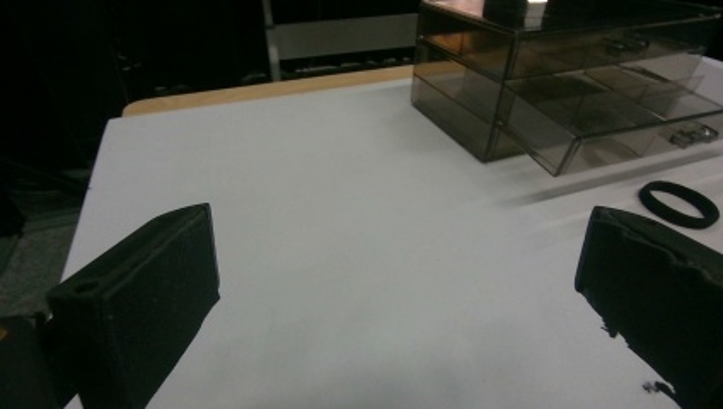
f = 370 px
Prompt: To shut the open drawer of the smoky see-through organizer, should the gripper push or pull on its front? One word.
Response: Push

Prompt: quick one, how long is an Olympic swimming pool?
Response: An Olympic swimming pool is 50 metres long.

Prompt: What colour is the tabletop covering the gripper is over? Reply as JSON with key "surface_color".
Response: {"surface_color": "white"}

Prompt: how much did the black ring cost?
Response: The photo can't tell me what the black ring cost.

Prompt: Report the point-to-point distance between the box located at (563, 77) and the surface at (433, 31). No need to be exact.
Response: I'd say 5 in.

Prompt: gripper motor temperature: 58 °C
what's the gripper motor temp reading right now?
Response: The gripper motor temperature reads 58 °C.

